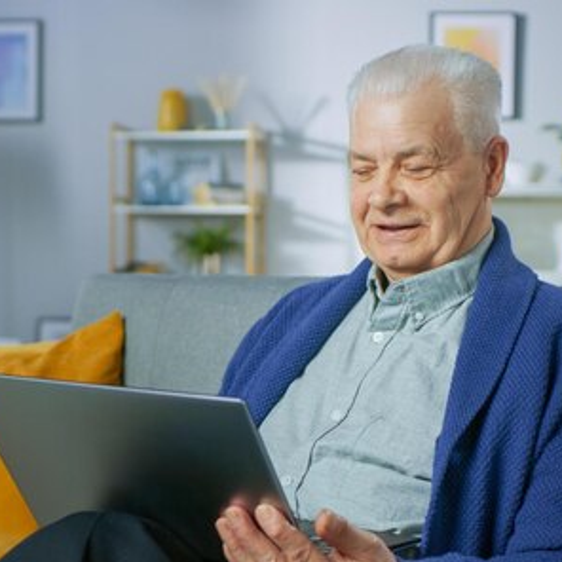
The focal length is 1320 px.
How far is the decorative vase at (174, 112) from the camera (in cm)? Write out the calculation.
Edges: (172, 87), (172, 131)
Actual span ~ 20.2 cm
Apparent span = 131 - 87 = 44 px
Depth = focal length * actual span / apparent span = 1320 * 20.2 / 44 = 606.0 cm
